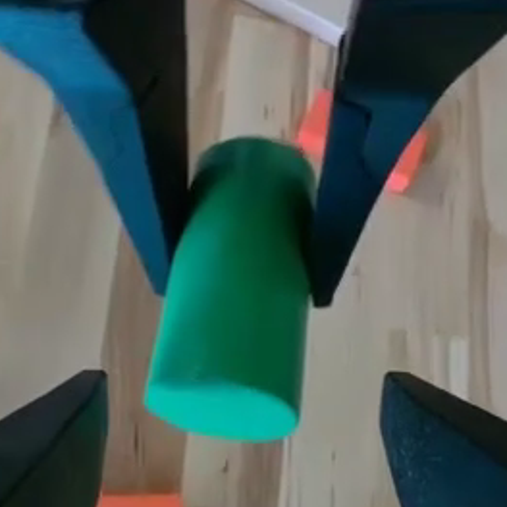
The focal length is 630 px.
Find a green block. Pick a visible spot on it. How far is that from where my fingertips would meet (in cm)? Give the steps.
Where the fingertips would meet: at (257, 403), depth ≈ 11.0 cm
Green block: at (222, 394), depth ≈ 11.5 cm
Ahead = object depth - fingertip depth = 11.5 - 11.0 = 0.5 cm
Right of the fingertips ≈ -0.6 cm
Down from the fingertips ≈ -0.1 cm
Total distance = √(ahead² + right² + down²) = √(0.5² + (-0.6)² + (-0.1)²) = 0.8 cm
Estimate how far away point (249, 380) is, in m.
0.112
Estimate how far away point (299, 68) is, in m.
0.339
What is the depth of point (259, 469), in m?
0.284
